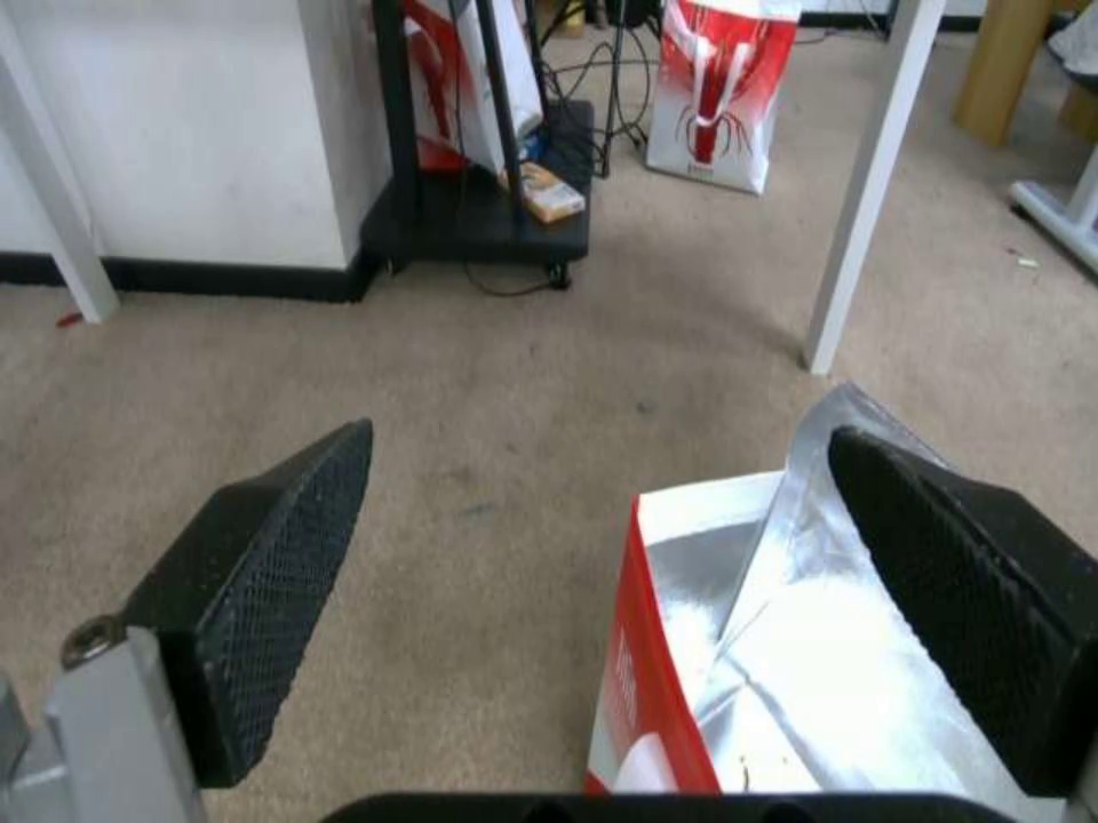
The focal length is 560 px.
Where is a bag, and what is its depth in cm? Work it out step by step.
Pixel: (722, 47)
Opposite edges: (659, 72), (775, 96)
Size in the image = √((775 - 659)² + (96 - 72)²) = 118 px
Physical size ≈ 26.2 cm
Distance from the camera = focal length · physical size / size in the image = 560 · 26.2 / 118 = 124.3 cm
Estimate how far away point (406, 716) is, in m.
0.533
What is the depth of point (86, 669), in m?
0.060
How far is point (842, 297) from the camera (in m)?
0.812
